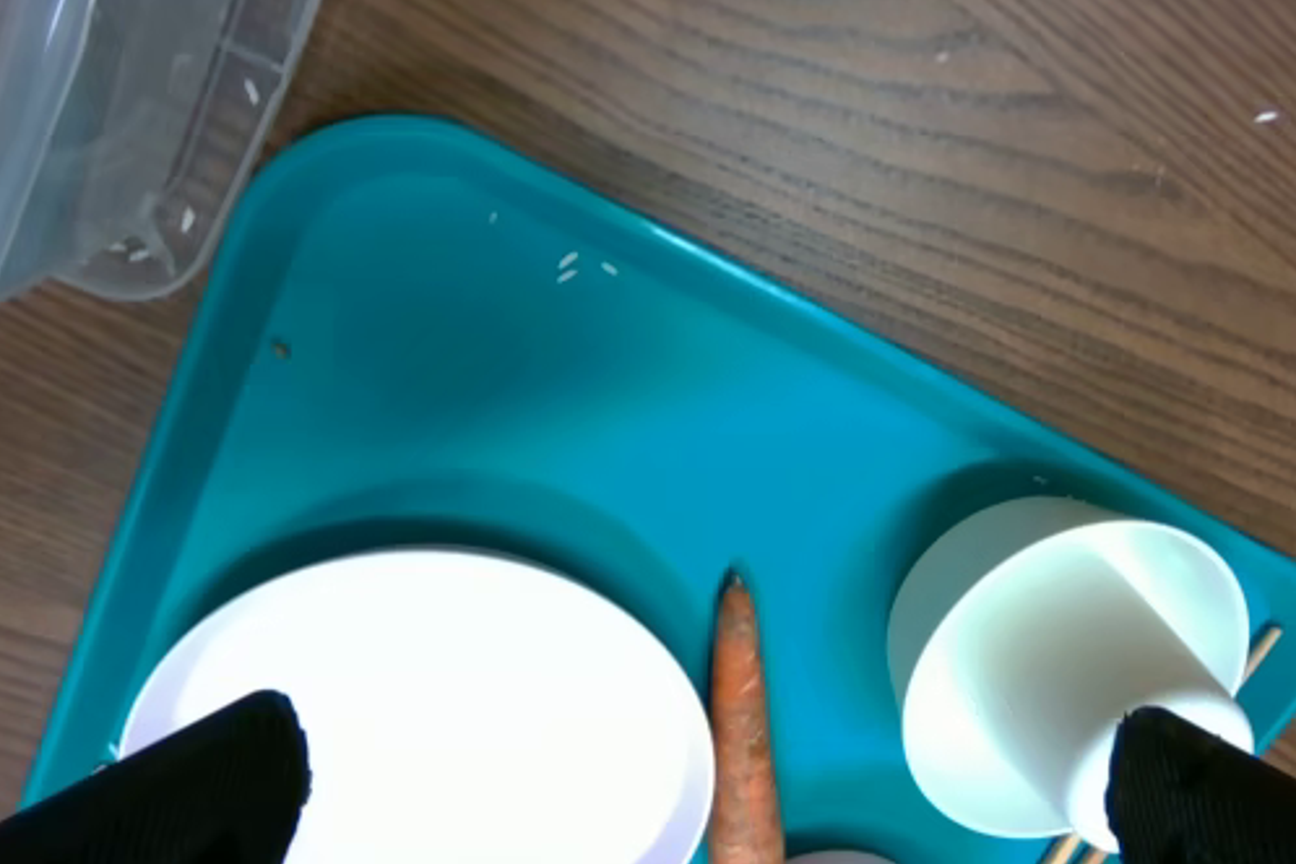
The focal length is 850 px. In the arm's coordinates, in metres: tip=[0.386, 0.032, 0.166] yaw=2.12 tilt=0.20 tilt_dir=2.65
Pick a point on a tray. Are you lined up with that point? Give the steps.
Tray: at (623, 420)
Spot straight below the gripper: (608, 354)
Error right in the image ≈ 0.004 m
Error up in the image ≈ -0.021 m
Image right, in the arm's axes = (cos(yaw), sin(yaw)) = (cos(2.12), sin(2.12)) = (-0.522, 0.853)
Image up, in the arm's axes = (-sin(yaw), cos(yaw)) = (-0.853, -0.522)
Move = error right * image right + error up * image up = 0.004 * (-0.522, 0.853) + (-0.021) * (-0.853, -0.522) = (0.016, 0.014) m
Target = tip + move = (0.386, 0.032) + (0.016, 0.014) = (0.402, 0.046) m
Distance to move = sqrt(0.016^2 + 0.014^2) = 0.021 m
Lined up (within 0.02 m)? 0.021 >= 0.02, so no
